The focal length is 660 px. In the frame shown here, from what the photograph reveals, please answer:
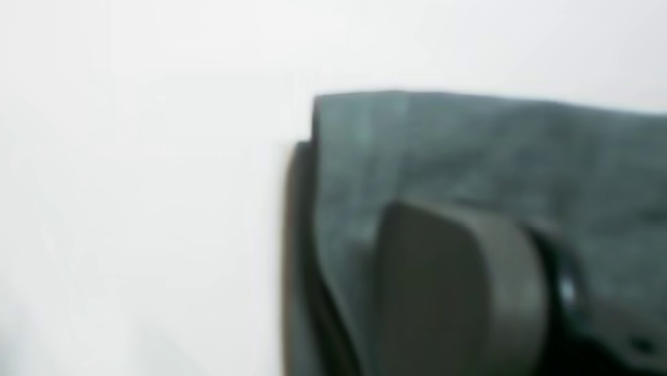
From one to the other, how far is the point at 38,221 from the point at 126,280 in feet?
0.087

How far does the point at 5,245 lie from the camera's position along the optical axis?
0.153 m

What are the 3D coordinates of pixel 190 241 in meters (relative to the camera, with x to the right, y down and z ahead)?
(-0.033, 0.012, 0.152)

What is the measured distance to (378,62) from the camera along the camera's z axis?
0.149 metres

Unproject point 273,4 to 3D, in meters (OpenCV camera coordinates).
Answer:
(-0.014, -0.039, 0.149)

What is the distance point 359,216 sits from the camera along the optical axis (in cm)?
13.8

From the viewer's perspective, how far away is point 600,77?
0.487ft

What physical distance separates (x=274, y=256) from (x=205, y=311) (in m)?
0.021

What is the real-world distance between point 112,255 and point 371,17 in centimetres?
7.8

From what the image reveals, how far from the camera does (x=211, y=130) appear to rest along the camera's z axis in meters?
0.150

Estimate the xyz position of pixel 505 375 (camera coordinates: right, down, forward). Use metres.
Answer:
(0.018, 0.020, 0.076)

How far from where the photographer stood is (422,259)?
0.091 meters

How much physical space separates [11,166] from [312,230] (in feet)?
0.248

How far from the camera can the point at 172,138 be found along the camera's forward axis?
15.1cm

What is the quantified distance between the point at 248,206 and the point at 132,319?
40mm

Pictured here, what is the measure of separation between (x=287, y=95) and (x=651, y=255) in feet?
0.264

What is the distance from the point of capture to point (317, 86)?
150mm

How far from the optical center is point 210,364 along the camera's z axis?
0.505ft
